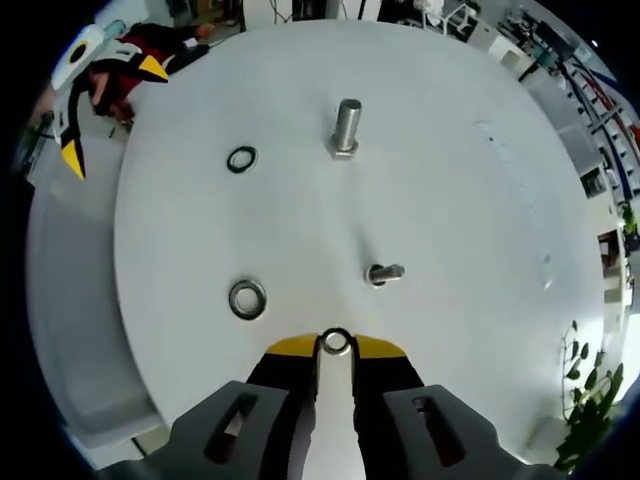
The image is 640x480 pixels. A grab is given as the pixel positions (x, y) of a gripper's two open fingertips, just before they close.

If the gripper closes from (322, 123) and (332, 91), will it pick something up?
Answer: No

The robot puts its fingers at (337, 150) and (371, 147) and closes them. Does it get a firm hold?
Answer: No

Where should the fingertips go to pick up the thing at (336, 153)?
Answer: [[324, 125], [367, 134]]

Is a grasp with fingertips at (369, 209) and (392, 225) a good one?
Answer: No

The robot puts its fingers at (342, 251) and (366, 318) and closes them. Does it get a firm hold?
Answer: No

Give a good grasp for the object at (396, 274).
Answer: [[381, 254], [390, 292]]

